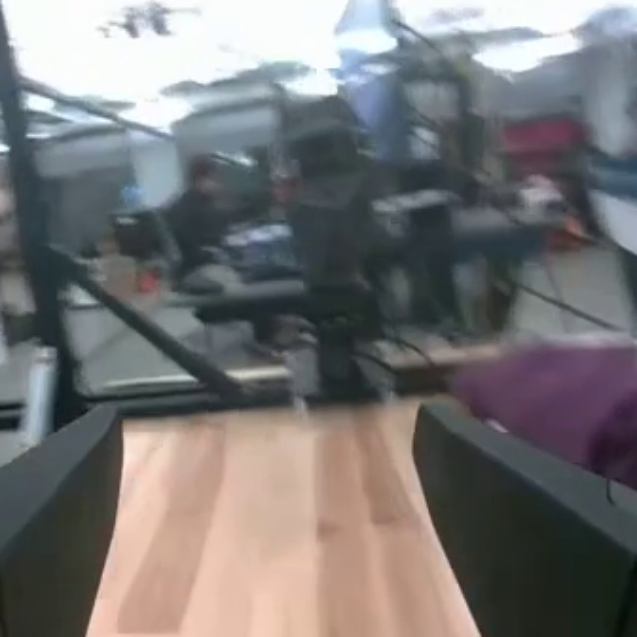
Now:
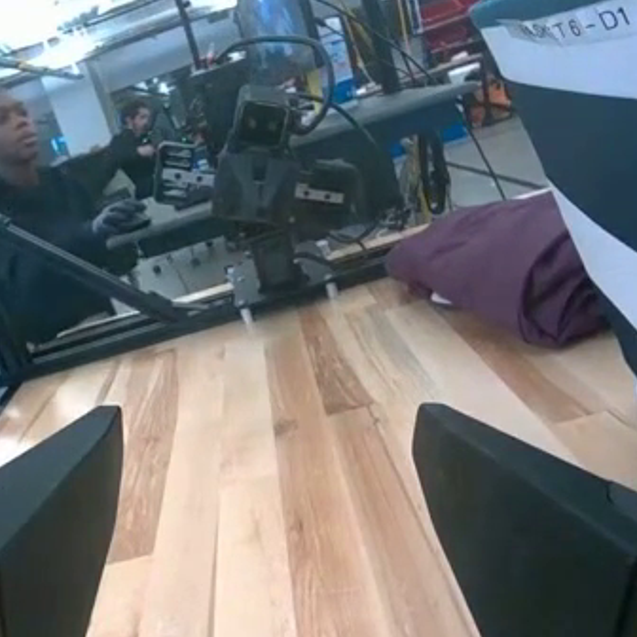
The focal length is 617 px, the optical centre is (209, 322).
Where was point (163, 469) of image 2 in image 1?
[200, 546]
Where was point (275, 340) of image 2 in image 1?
[326, 435]
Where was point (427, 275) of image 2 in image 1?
[492, 403]
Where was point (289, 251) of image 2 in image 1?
[350, 347]
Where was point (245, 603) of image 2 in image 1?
out of view
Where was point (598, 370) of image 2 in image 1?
out of view
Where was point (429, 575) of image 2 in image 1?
out of view
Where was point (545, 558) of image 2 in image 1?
on the gripper
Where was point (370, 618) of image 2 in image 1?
out of view
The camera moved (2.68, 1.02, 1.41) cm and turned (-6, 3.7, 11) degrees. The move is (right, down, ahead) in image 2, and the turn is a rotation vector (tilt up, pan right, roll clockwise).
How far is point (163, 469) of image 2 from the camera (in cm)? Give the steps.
Same point in image 1: (200, 546)
Lens distortion: small
With the camera's turn undone = (200, 546) rotated by (6, -3.7, -11) degrees = (197, 477)
Shift in x = 197 − 163 = 34 px
Pixels from centre = 197 − 209 = -12 px
Depth = (focal length × move right − pixels from centre × move ahead) ÷ shift = (617 × 2.68 − (-12) × 1.41) ÷ 34 = (1653.56 − (-16.92)) ÷ 34 = 1670.48 ÷ 34 = 49.1 cm
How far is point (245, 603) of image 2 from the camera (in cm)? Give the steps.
Same point in image 1: out of view, so can't triangulate
Depth by eye ≈ 33.0 cm
